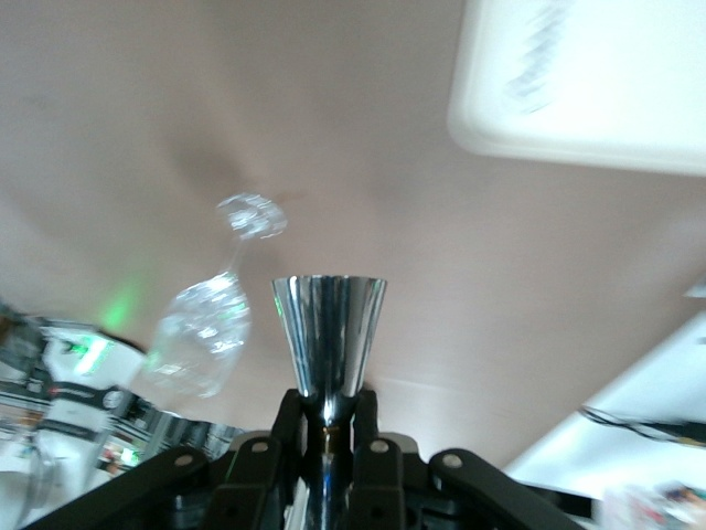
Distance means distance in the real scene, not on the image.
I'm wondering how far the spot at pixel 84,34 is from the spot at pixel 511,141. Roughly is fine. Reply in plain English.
Measured point to point, the spot at pixel 511,141 and the spot at pixel 84,34 are 34cm apart.
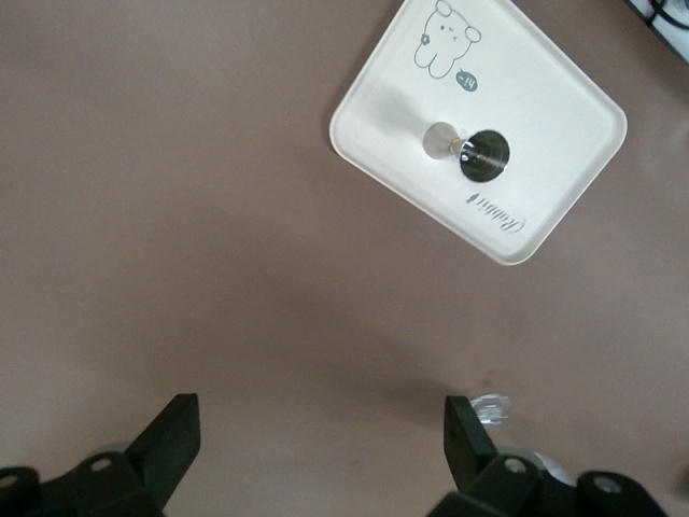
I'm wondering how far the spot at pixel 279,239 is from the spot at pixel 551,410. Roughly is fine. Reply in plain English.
Measured point to point, the spot at pixel 551,410 and the spot at pixel 279,239 are 52cm apart.
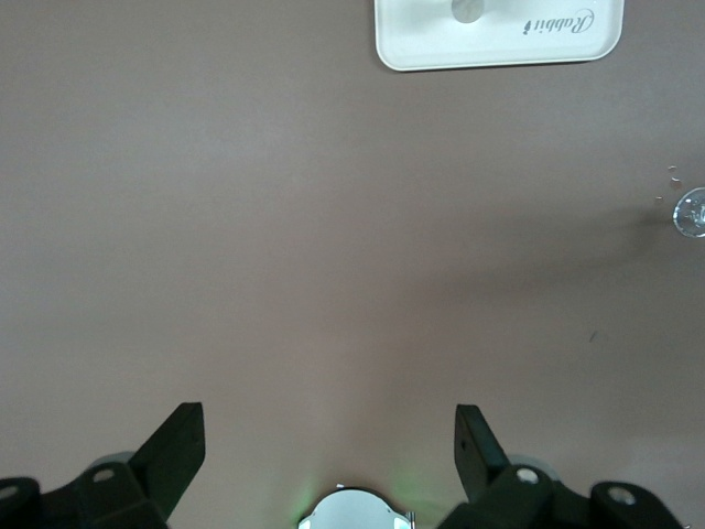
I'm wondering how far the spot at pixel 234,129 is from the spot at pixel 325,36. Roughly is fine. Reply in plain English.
Measured point to point, the spot at pixel 325,36 and the spot at pixel 234,129 are 17cm apart.
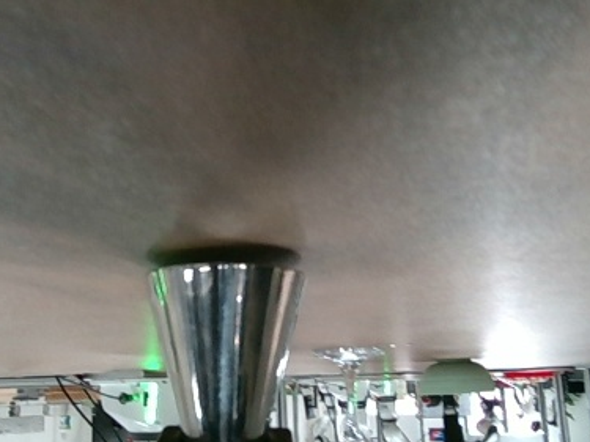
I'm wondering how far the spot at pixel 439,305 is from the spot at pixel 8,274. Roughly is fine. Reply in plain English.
Measured point to point, the spot at pixel 8,274 and the spot at pixel 439,305 are 17cm apart.
